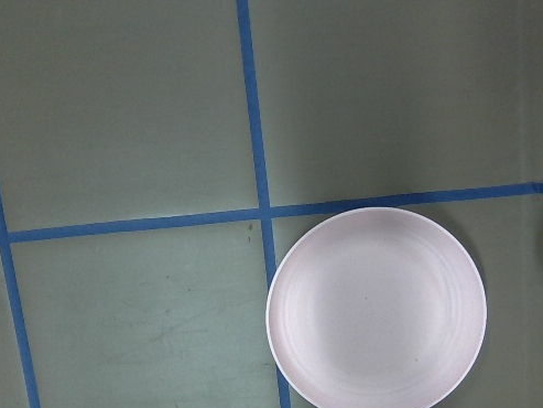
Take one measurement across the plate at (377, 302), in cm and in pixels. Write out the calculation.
Actual size ~ 19.9 cm
Edges: (267, 314), (486, 314)
Size in pixels = 486 - 267 = 219 px
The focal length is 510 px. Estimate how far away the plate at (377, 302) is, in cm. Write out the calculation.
Depth = focal length * actual size / size in pixels = 510 * 19.9 / 219 = 46.3 cm
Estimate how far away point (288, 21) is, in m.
0.441
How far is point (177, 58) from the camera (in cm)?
44.5
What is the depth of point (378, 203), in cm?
47.0
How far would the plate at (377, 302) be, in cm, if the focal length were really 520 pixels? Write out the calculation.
Depth = focal length * actual size / size in pixels = 520 * 19.9 / 219 = 47.3 cm
